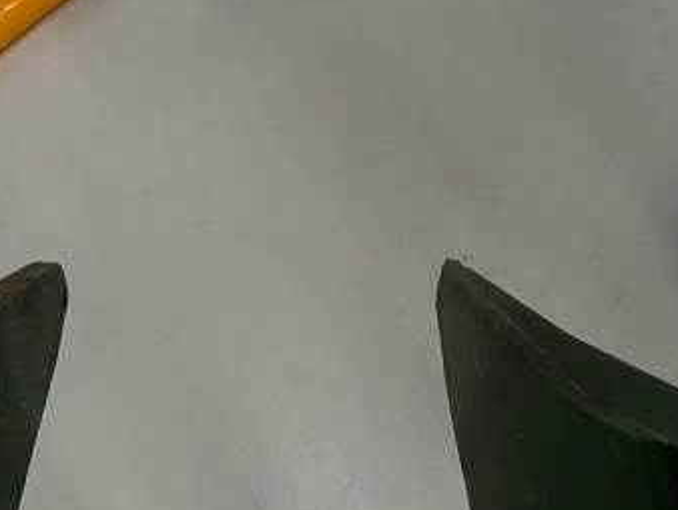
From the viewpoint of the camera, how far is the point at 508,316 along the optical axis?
0.390 ft

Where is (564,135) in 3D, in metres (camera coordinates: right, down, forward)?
(0.089, -0.048, 0.315)

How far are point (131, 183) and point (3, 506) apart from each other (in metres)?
0.24

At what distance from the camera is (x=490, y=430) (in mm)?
119

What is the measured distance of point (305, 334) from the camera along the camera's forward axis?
32.1cm

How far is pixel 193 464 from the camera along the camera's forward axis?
1.052 ft

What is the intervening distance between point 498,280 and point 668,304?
6.1 cm

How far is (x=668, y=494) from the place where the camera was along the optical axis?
0.219ft

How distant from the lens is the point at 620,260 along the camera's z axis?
0.998 feet

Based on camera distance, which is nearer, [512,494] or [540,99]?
[512,494]

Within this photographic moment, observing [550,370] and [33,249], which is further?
[33,249]

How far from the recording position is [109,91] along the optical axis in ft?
1.16

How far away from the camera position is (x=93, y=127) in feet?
1.16

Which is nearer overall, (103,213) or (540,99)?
(540,99)

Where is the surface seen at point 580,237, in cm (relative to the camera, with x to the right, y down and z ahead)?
(9.2, -0.7, 30.8)

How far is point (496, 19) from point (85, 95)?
188 mm

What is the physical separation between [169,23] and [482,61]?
0.14 metres
